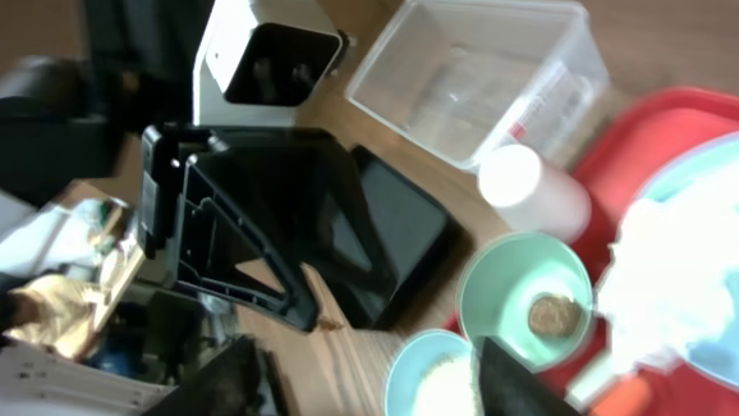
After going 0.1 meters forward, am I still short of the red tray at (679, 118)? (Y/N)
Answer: Y
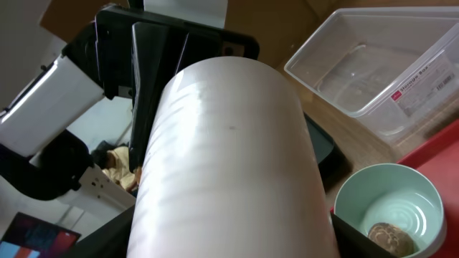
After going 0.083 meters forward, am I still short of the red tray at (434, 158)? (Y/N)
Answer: Y
